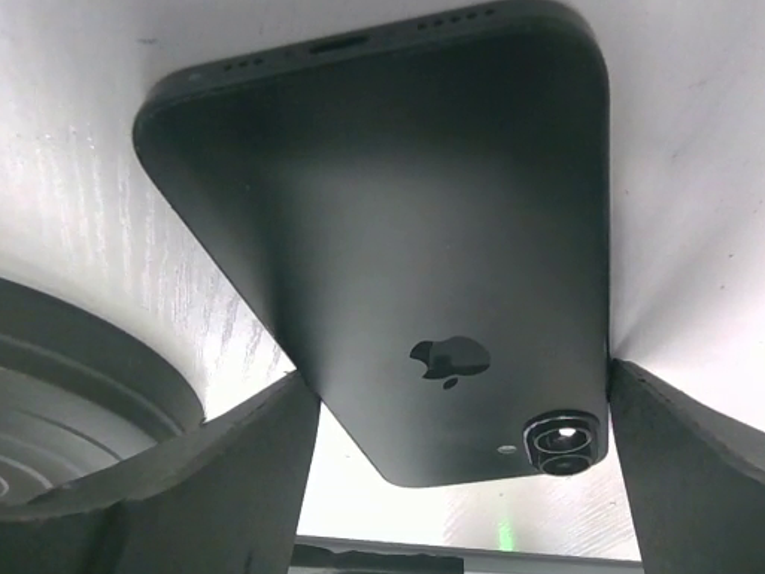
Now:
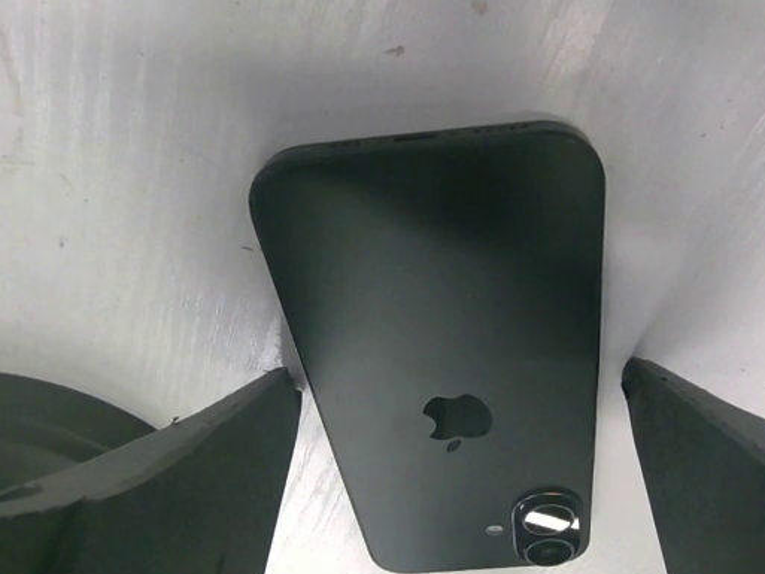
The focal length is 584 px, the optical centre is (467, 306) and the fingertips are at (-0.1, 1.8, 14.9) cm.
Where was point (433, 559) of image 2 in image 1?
[442, 476]
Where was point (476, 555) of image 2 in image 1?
[489, 469]
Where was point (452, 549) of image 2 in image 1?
[462, 467]
